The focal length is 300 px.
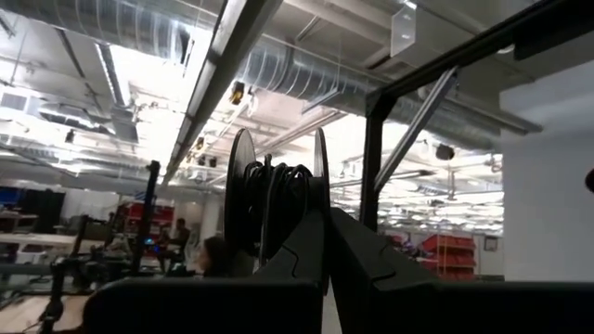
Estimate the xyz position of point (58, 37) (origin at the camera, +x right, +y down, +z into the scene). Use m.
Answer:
(-2.516, -1.379, 3.105)

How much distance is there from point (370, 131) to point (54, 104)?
17.040ft

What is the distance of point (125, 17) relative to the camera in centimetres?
208.6

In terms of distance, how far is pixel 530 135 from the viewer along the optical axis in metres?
3.010

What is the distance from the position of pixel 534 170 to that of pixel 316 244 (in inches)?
145.19

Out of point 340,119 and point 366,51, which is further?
point 340,119

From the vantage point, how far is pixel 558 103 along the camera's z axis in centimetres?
281.9

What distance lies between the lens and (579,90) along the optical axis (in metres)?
2.681

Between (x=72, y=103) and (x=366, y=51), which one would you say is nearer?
(x=366, y=51)

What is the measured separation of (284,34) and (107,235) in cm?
258.1

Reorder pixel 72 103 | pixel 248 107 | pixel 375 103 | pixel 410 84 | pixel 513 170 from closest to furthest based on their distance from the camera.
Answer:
1. pixel 410 84
2. pixel 375 103
3. pixel 513 170
4. pixel 248 107
5. pixel 72 103

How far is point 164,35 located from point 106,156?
3611mm

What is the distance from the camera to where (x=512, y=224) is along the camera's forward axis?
3044 millimetres

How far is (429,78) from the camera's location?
58.8 cm

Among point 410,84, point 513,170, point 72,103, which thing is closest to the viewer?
point 410,84

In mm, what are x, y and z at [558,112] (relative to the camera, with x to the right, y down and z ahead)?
(2456, -538, 2813)

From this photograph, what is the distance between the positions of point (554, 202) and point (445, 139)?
3.915 ft

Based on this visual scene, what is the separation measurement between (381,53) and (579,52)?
5.391 feet

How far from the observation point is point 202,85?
2070mm

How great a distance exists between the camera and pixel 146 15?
2.091m

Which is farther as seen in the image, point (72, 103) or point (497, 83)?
point (72, 103)

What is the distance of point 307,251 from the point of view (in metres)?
0.070

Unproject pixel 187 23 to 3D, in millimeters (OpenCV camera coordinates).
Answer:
(-807, -1053, 2154)
